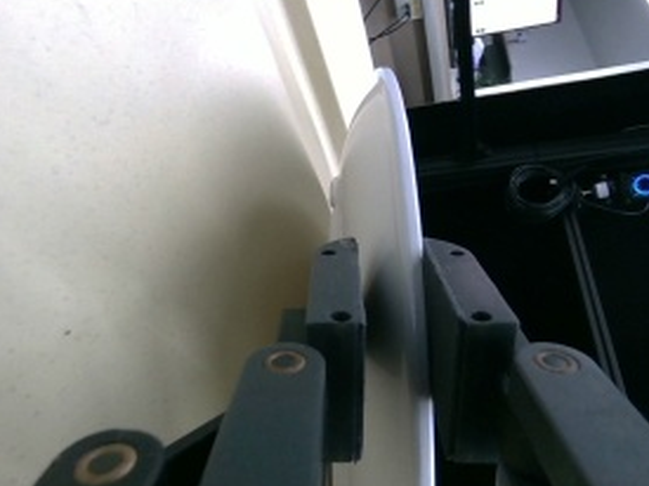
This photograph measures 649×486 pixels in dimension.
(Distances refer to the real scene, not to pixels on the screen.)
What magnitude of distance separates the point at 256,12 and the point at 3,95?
0.472ft

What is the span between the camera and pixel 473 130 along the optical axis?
1.404 metres

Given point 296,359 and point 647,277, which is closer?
point 296,359

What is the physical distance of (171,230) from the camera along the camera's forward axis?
0.446 ft

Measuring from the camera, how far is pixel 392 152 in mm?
118

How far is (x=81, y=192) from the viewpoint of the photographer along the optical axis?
0.105 meters

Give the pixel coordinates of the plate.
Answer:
(383, 189)

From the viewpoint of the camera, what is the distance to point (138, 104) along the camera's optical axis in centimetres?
12.8

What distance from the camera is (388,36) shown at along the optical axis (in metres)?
1.574

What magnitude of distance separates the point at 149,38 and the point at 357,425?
0.110 m

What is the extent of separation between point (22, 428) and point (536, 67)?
3.118 meters

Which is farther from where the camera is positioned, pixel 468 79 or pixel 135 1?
pixel 468 79

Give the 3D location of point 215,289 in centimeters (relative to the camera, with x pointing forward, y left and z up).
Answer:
(15.6, 3.2, -1.4)

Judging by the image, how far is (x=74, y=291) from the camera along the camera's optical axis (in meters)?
0.100

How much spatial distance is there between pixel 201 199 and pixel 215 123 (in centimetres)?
2.9

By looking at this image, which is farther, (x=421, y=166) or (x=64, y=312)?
(x=421, y=166)

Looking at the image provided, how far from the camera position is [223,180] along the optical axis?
16.9 cm

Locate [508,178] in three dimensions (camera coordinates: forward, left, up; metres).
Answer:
(1.416, -0.517, 0.182)
